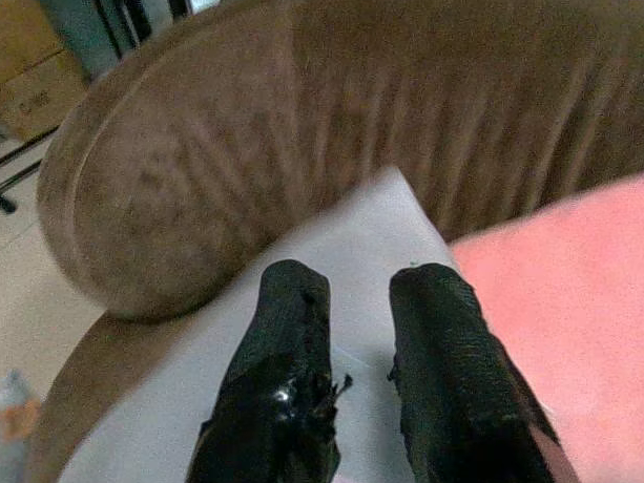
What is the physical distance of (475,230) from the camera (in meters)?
0.45

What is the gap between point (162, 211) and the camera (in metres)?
0.48

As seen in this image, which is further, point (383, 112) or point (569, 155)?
point (383, 112)

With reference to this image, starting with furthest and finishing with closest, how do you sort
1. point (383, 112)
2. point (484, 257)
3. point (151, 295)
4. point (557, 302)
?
point (151, 295), point (383, 112), point (484, 257), point (557, 302)

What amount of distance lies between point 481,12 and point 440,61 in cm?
5.4

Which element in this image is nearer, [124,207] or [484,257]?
[484,257]

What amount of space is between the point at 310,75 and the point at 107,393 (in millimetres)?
432

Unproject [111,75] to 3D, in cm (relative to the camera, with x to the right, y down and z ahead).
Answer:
(-23.0, -18.2, 47.0)

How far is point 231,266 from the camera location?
1.852ft

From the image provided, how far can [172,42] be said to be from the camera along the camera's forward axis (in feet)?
1.51

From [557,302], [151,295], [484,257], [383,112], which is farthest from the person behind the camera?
[151,295]

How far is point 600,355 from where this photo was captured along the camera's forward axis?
0.26 metres

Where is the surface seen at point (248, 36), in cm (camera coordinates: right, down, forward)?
(-7.8, -21.9, 45.5)

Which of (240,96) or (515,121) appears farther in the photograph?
(240,96)

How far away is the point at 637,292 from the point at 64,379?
1.992 feet

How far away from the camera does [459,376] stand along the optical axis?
0.200 feet

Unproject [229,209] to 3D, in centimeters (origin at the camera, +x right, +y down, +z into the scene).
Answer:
(-11.0, -3.8, 51.3)

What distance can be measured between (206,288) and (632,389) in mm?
460

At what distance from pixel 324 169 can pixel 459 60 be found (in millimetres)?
180

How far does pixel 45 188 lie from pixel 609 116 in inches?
21.99

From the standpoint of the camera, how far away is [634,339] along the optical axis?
250 mm

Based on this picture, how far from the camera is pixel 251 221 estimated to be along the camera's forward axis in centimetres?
53.0

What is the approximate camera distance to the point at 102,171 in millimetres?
451
